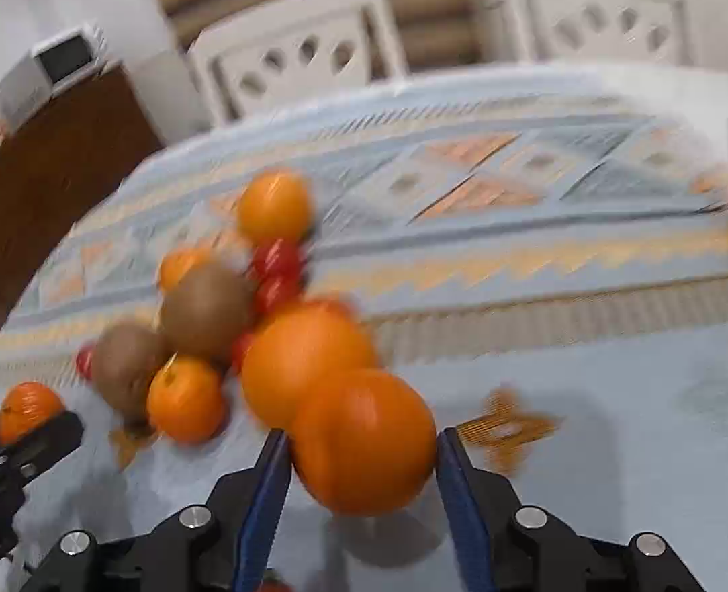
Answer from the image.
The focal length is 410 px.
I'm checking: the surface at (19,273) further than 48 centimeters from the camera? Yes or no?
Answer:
Yes
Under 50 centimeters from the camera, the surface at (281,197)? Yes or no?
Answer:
Yes
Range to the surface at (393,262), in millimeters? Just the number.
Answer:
245
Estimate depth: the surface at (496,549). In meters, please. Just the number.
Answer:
0.064
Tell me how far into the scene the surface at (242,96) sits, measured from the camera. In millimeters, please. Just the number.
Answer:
696
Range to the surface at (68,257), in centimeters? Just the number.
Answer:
42.3
